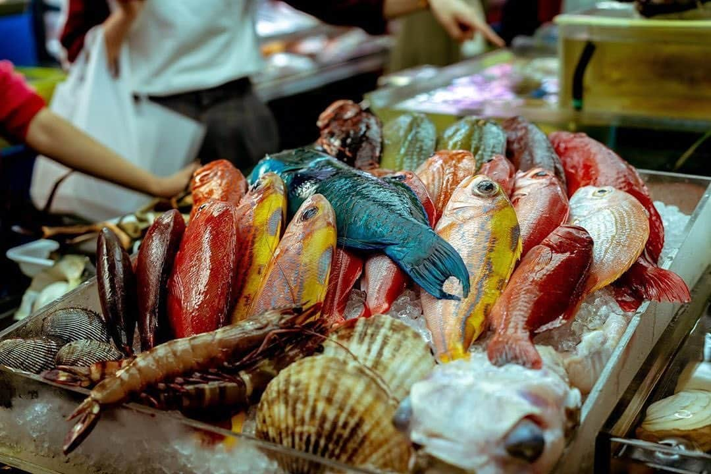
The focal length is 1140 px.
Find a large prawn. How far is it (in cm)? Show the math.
Position in the image: (190, 360)
Endpoints: (69, 418), (318, 307)
Size in the image = √((318 - 69)² + (418 - 307)²) = 273 px
Real size ≈ 22.6 cm
Distance from the camera = focal length · real size / size in the image = 1140 · 22.6 / 273 = 94.4 cm
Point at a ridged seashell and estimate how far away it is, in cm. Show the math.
Position in the image: (384, 350)
Endpoints: (336, 330), (432, 370)
Size in the image = √((432 - 336)² + (370 - 330)²) = 104 px
Real size ≈ 8.5 cm
Distance from the camera = focal length · real size / size in the image = 1140 · 8.5 / 104 = 93.2 cm
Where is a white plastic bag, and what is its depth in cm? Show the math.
Position in the image: (114, 131)
Endpoints: (91, 220), (125, 47)
Size in the image = √((125 - 91)² + (220 - 47)²) = 176 px
Real size ≈ 32.4 cm
Distance from the camera = focal length · real size / size in the image = 1140 · 32.4 / 176 = 209.9 cm
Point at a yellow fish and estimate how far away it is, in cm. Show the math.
Position in the image: (482, 259)
Endpoints: (451, 359), (492, 182)
Size in the image = √((492 - 451)² + (359 - 182)²) = 182 px
Real size ≈ 16.5 cm
Distance from the camera = focal length · real size / size in the image = 1140 · 16.5 / 182 = 103.4 cm
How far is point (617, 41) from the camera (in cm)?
178.1
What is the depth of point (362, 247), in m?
1.057
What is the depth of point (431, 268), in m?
1.002
